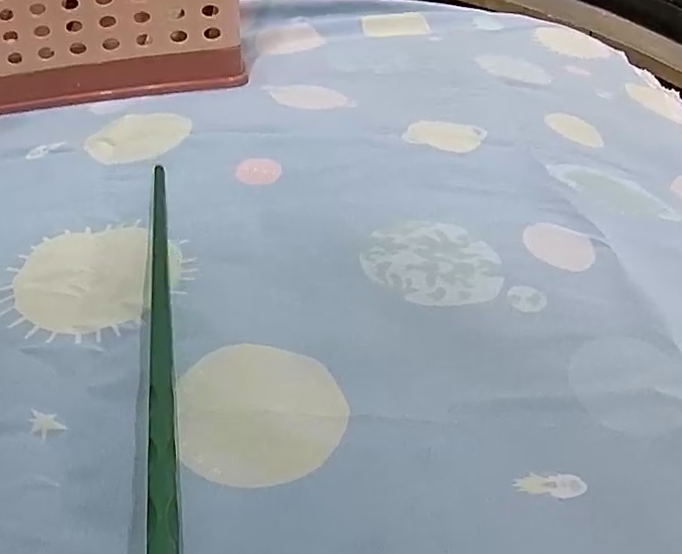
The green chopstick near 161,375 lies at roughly 16.2 cm from the camera.
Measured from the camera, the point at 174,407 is 15.9 cm away.
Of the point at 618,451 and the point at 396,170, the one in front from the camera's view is the point at 618,451.
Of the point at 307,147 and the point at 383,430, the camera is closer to the point at 383,430.
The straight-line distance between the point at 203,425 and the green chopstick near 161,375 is 1.8 cm.
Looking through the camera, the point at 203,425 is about 16.0 cm away.
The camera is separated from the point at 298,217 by 24.2 cm.
